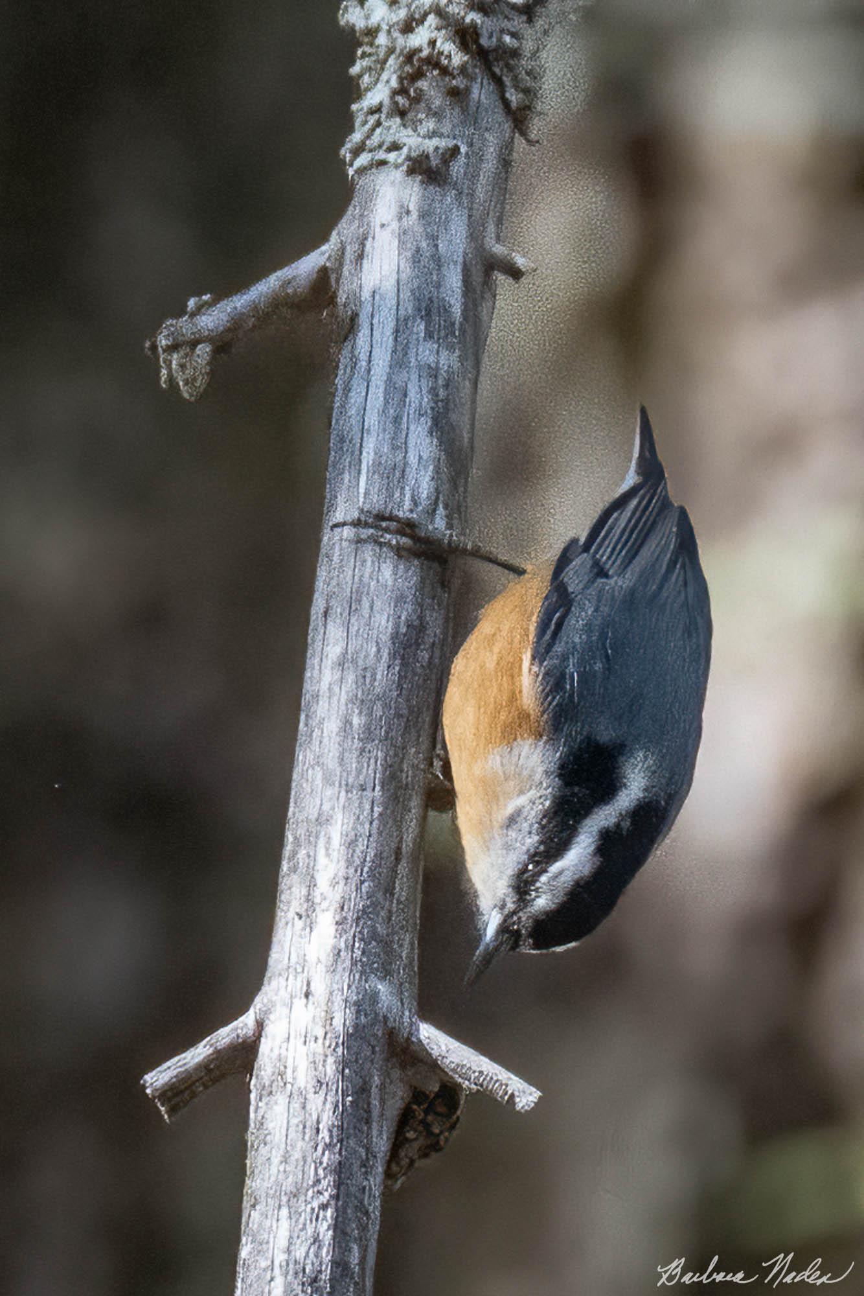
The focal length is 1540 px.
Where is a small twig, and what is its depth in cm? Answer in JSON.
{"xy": [426, 542], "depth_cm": 28.0}
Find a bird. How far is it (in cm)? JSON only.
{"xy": [581, 718], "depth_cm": 26.5}
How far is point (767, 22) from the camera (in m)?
0.31
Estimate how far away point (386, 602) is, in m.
0.28
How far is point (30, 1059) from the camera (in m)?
0.29
